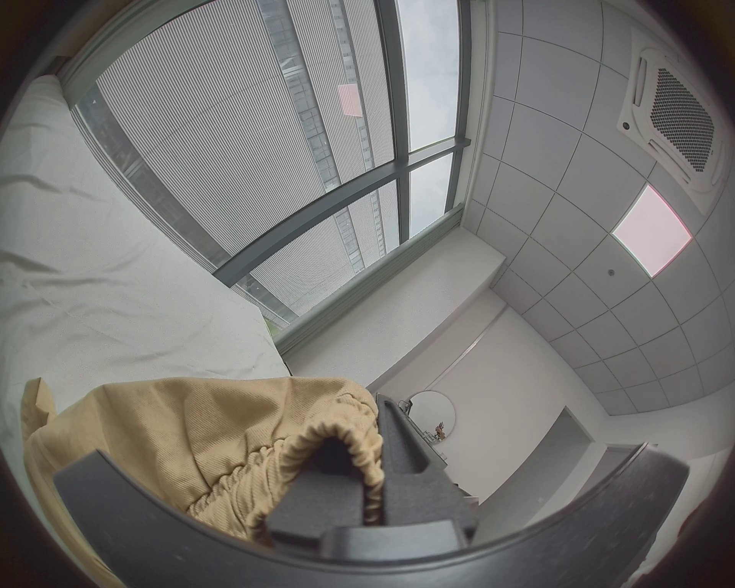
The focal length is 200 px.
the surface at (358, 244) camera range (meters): 1.81
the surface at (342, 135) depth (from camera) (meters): 1.09
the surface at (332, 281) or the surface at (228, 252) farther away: surface at (332, 281)
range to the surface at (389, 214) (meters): 1.84
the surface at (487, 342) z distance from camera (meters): 2.50
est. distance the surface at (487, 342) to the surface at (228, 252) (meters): 3.10
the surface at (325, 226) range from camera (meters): 1.45
